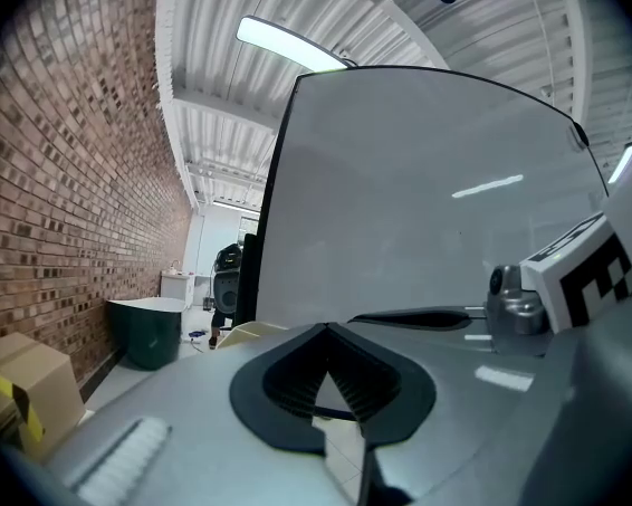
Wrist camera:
Q: How far from the point at column 198, row 135 is the point at column 203, row 271?
a. 5.34 m
b. 3.77 m
c. 2.66 m
A: c. 2.66 m
Q: Please determine how far apart the point at column 181, row 203 and the point at column 261, row 282 are.
a. 3.52 m
b. 6.29 m
c. 1.11 m
d. 1.97 m
A: a. 3.52 m
Q: depth of the point at column 241, row 132
a. 0.98 m
b. 2.04 m
A: b. 2.04 m
Q: How far from the point at column 468, row 229 is the point at column 241, row 132?
a. 6.17 m
b. 2.85 m
c. 9.09 m
d. 4.19 m
A: b. 2.85 m
Q: Figure out whether the point at column 198, row 135 or the point at column 468, row 229 is nearer the camera.
a. the point at column 198, row 135
b. the point at column 468, row 229
A: b. the point at column 468, row 229
